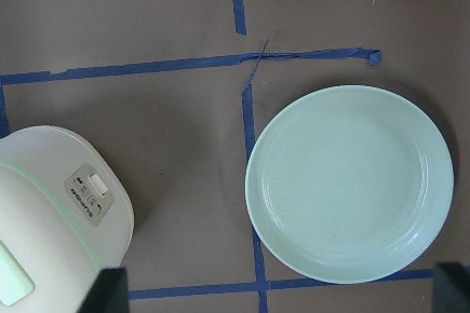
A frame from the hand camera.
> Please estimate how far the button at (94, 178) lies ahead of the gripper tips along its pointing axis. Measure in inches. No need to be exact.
11
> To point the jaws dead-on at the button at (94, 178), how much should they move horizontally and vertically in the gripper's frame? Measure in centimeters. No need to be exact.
left 14, down 4
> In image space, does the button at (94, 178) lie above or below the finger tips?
above
